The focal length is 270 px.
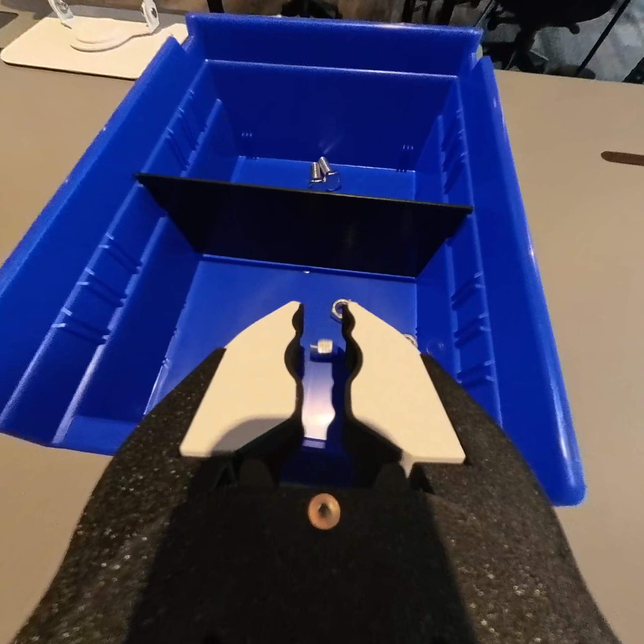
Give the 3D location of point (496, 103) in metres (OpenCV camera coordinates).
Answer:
(0.100, -0.125, 0.154)

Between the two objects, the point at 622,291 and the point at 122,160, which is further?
the point at 622,291

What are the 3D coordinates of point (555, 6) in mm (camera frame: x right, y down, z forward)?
(1077, -1454, 1245)

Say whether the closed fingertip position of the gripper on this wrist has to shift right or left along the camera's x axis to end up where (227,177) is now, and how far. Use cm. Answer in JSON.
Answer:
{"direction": "left", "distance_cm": 9.1}

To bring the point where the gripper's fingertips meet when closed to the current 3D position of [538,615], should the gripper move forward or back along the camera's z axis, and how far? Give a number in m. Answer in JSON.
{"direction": "back", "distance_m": 0.105}

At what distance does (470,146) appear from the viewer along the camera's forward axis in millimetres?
171

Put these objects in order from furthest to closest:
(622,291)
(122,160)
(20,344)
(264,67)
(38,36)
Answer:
1. (38,36)
2. (622,291)
3. (264,67)
4. (122,160)
5. (20,344)

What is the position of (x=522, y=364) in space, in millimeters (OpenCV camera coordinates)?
(78, 17, 105)

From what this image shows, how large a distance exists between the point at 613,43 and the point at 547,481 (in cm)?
325.8

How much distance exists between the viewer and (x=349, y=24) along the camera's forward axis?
0.191 m

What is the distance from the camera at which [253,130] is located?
0.259 m

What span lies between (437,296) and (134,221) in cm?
19.5

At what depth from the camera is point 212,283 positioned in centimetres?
22.3

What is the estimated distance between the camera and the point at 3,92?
33.4 centimetres

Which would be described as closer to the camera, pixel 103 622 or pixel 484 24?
pixel 103 622

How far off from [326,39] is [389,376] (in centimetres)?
25.3

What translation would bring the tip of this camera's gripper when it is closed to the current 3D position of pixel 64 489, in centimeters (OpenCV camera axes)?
(-15.8, 11.4, 2.4)

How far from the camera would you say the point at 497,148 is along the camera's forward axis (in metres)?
0.142

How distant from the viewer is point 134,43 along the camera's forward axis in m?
0.373

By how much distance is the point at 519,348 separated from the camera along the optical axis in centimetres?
10.8

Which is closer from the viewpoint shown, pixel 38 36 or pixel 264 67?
pixel 264 67

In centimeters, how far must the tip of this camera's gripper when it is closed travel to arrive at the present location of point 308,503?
10.3

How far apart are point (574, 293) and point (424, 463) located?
0.284 meters

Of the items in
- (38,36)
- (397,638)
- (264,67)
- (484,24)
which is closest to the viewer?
(397,638)

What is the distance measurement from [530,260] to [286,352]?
10.6cm

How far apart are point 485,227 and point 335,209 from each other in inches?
3.29

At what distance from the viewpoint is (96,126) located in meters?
0.307
